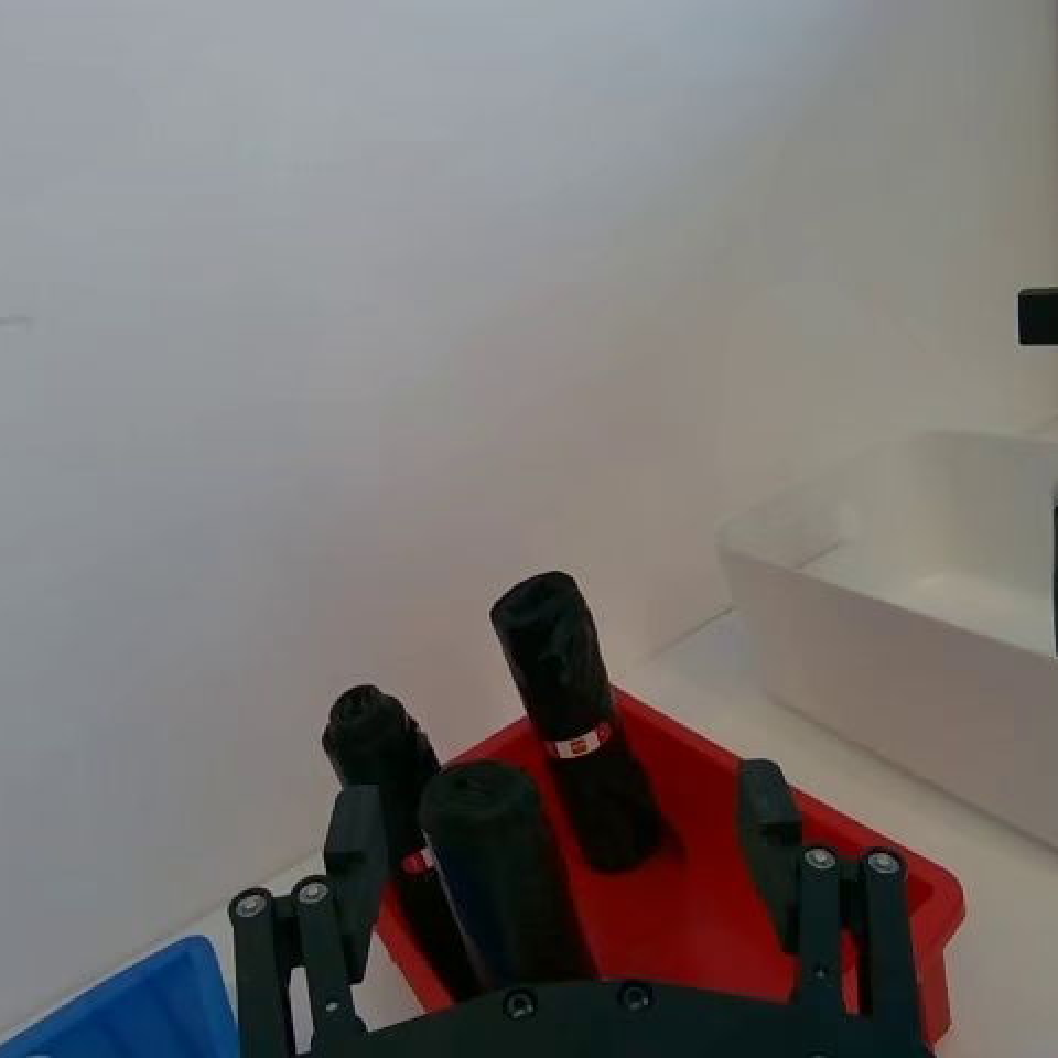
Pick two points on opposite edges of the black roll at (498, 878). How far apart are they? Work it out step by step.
Physical size ≈ 3.9 cm
Edges: (447, 895), (560, 858)
Size in pixels = √((560 - 447)² + (895 - 858)²) = 119 px
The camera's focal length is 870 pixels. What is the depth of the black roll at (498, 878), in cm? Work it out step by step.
Depth = focal length · physical size / size in pixels = 870 · 3.9 / 119 = 28.5 cm
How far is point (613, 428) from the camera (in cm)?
59.4
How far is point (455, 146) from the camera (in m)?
0.506
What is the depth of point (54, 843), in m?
0.467
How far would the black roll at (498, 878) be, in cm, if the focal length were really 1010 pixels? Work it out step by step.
Depth = focal length · physical size / size in pixels = 1010 · 3.9 / 119 = 33.1 cm
